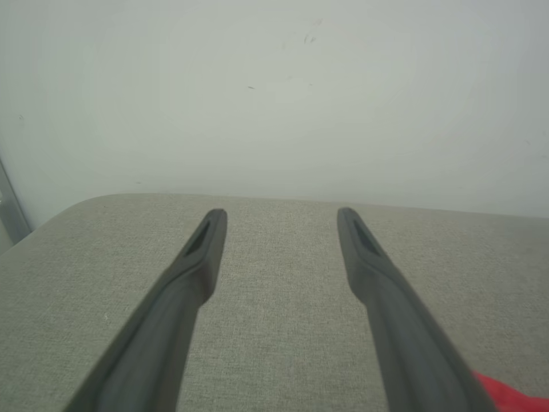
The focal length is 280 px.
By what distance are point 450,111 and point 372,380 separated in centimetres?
53.9

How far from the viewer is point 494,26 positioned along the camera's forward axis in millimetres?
460

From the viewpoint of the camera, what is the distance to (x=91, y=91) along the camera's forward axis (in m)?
0.597

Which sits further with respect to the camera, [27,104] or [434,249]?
[27,104]

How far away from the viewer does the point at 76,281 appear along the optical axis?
1.042 feet

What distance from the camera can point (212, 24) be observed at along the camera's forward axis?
1.673 feet

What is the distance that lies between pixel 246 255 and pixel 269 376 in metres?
0.149

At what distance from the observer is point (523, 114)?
52.5 cm

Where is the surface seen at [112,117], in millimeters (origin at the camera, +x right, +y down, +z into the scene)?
(-352, -195, 619)

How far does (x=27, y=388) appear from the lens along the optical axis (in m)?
0.220

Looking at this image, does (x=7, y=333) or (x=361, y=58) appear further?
(x=361, y=58)

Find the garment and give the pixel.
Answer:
(505, 394)

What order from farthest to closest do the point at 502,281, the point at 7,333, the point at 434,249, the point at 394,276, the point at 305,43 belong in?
1. the point at 305,43
2. the point at 434,249
3. the point at 502,281
4. the point at 7,333
5. the point at 394,276

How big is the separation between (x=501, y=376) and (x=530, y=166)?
0.572 metres

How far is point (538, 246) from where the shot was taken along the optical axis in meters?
0.371

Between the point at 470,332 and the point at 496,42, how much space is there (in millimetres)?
530

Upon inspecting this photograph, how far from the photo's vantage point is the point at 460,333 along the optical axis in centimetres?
25.5

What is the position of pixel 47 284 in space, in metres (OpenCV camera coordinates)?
(-0.248, 0.086, 0.315)
